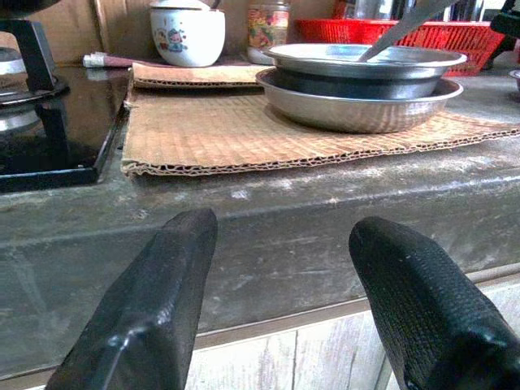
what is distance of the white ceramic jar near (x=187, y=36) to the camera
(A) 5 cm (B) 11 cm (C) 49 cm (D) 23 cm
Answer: C
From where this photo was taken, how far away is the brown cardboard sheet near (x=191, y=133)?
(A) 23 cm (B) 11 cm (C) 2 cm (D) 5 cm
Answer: A
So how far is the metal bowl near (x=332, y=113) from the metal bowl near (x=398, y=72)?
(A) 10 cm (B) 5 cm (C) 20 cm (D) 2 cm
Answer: B
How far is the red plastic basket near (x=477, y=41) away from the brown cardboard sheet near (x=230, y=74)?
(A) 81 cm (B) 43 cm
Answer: B
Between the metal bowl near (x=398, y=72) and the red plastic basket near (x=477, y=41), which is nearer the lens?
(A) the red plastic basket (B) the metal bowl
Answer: B
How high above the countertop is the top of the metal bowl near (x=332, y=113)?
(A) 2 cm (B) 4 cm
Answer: B
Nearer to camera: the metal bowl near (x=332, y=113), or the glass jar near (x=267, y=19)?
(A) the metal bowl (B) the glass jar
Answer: A
